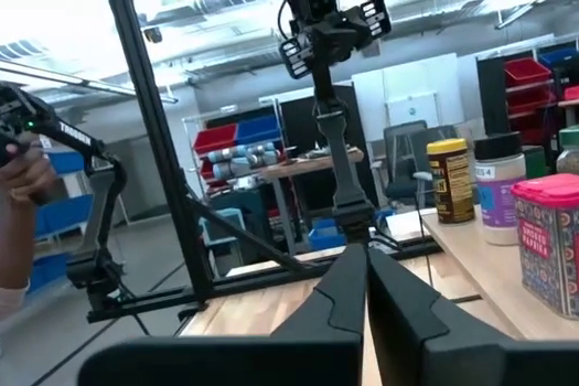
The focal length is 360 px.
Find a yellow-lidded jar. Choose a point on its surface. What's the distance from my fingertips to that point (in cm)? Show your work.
Where the fingertips would meet: pixel (366, 263), depth ≈ 10.9 cm
Yellow-lidded jar: pixel (447, 152), depth ≈ 44.2 cm
Forward = object depth - fingertip depth = 44.2 - 10.9 = 33.3 cm
Right of the fingertips ≈ 13.2 cm
Down from the fingertips ≈ -8.0 cm
Straight-line distance = √(forward² + right² + down²) = √(33.3² + 13.2² + (-8.0)²) = 36.7 cm
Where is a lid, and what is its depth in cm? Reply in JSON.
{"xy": [499, 147], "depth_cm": 34.4}
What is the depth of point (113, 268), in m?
0.825
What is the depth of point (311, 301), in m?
0.070
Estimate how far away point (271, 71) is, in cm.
513.0
